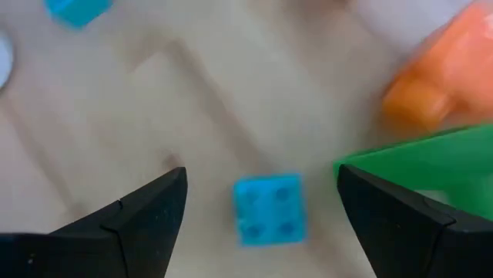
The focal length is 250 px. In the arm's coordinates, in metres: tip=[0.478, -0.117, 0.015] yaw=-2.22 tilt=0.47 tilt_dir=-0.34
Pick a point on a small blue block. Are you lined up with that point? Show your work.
Small blue block: at (270, 208)
Spot straight below the gripper: (269, 179)
Error right in the image ≈ 0.000 m
Error up in the image ≈ -0.012 m
Image right, in the arm's axes = (cos(yaw), sin(yaw)) = (cos(-2.22), sin(-2.22)) = (-0.605, -0.797)
Image up, in the arm's axes = (-sin(yaw), cos(yaw)) = (0.797, -0.605)
Move = error right * image right + error up * image up = 0.000 * (-0.605, -0.797) + (-0.012) * (0.797, -0.605) = (-0.010, 0.007) m
Goal = tip + move = (0.478, -0.117) + (-0.010, 0.007) = (0.468, -0.110) m
Distance to move = sqrt((-0.010)^2 + 0.007^2) = 0.012 m
Lined up (within 0.02 m)? 0.012 < 0.02, so yes
